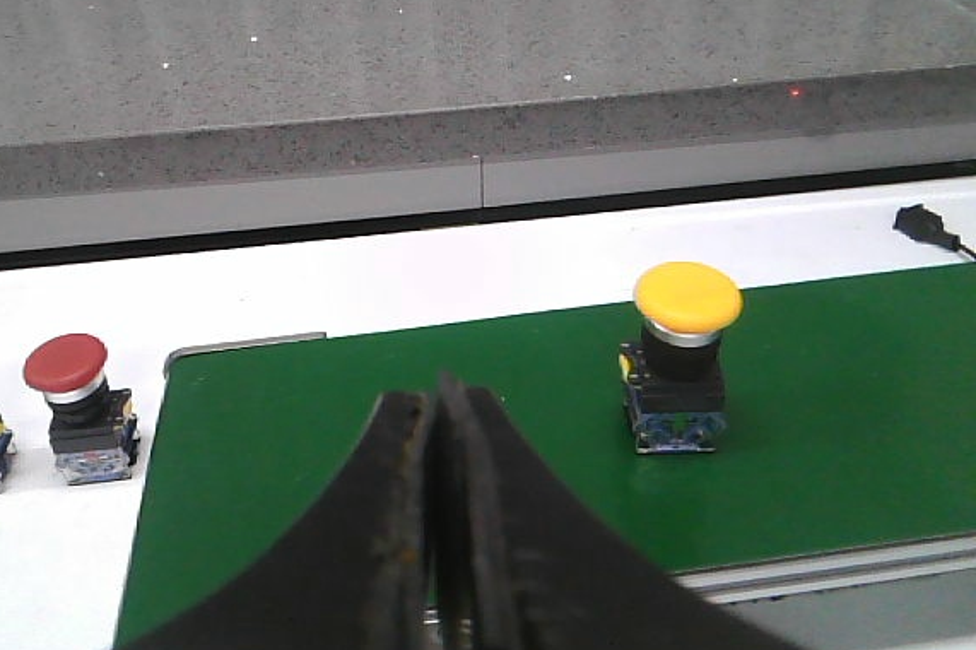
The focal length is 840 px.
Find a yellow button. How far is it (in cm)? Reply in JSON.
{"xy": [693, 298], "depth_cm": 31.8}
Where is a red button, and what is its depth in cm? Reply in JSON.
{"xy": [65, 361], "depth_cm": 40.6}
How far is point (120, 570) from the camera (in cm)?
39.7
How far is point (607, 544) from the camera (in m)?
0.076
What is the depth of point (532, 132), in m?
0.573
